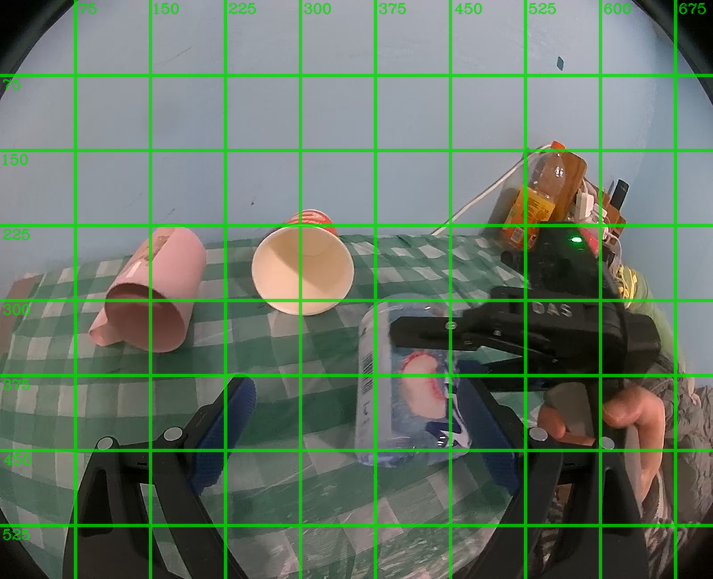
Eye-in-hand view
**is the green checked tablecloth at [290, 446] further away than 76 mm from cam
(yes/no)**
Yes.

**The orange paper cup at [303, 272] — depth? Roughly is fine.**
283 mm.

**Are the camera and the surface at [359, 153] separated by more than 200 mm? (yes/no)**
Yes.

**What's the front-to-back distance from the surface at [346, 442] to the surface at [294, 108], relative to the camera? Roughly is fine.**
77 mm.

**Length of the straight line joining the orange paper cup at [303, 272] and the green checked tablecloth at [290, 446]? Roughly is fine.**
176 mm.

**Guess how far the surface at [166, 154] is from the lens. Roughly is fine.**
217 mm.

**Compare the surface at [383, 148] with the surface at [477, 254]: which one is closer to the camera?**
The surface at [383, 148].

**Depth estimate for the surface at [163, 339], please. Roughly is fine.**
183 mm.

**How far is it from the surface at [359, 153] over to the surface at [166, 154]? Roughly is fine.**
242 mm.

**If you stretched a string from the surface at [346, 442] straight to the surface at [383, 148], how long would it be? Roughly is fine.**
348 mm.

